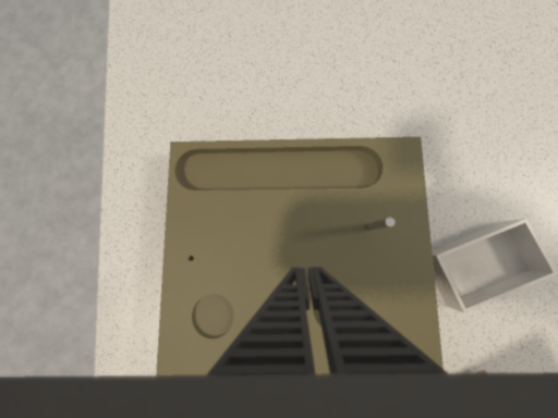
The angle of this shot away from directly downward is 9 degrees.
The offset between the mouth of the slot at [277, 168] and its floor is 0.4 inches.
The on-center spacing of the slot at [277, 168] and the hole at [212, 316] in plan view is 5.0 inches.
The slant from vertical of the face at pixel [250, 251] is 90 degrees.
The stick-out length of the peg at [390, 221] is 1.7 inches.
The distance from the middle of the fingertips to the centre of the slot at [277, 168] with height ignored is 3.0 inches.
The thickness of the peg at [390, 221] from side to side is 0.2 inches.
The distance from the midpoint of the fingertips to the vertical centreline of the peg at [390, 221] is 2.4 inches.
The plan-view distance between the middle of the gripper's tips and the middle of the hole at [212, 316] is 3.1 inches.
